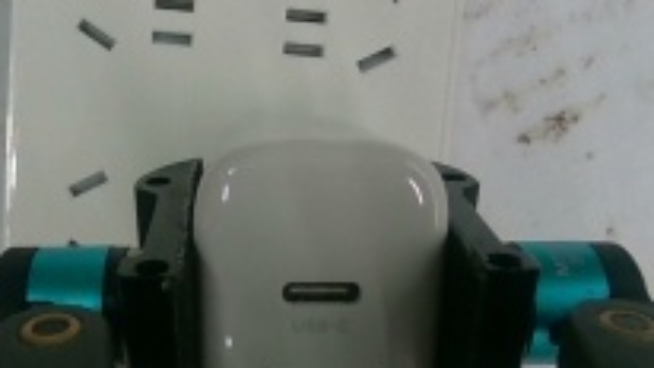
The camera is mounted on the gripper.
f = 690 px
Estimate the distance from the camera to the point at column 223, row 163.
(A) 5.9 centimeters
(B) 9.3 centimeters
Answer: (B)
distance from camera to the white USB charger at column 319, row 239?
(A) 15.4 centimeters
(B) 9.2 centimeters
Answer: (B)
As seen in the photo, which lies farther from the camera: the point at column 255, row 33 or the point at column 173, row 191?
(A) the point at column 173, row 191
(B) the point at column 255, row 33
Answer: (B)
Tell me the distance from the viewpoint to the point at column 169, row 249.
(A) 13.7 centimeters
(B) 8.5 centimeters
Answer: (B)
